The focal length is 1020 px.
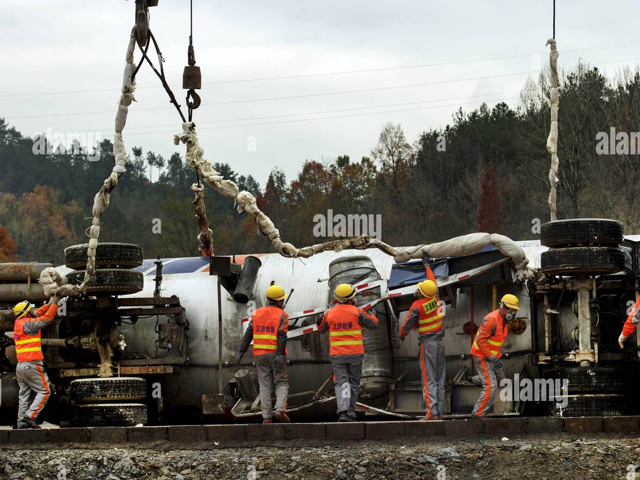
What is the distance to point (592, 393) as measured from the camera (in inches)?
567

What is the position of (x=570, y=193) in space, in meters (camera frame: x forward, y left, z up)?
(38.91, -9.66, 1.78)

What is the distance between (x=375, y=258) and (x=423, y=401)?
2.54 metres

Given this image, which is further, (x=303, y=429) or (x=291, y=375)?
(x=291, y=375)

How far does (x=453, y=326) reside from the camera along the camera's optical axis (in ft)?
50.8

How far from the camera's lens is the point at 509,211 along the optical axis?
4516cm

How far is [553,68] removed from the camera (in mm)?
15750

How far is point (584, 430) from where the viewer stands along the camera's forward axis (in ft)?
42.9

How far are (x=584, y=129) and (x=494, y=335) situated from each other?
2830cm

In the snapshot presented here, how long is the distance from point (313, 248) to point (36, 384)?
4.62m

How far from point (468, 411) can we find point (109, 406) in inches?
211

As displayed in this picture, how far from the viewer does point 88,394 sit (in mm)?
15337

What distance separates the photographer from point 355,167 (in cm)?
5103

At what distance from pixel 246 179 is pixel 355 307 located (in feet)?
186

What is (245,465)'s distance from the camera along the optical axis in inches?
484

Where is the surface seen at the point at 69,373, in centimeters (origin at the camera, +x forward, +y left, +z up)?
(1616, 397, -211)

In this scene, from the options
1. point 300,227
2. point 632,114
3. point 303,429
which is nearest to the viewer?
point 303,429

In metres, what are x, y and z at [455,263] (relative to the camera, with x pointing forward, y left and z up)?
(15.45, -2.07, -0.36)

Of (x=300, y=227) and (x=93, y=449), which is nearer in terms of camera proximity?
(x=93, y=449)

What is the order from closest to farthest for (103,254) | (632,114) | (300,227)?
(103,254) → (632,114) → (300,227)

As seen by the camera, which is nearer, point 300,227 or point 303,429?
point 303,429

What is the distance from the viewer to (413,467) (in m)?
11.8

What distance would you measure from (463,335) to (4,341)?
24.9ft
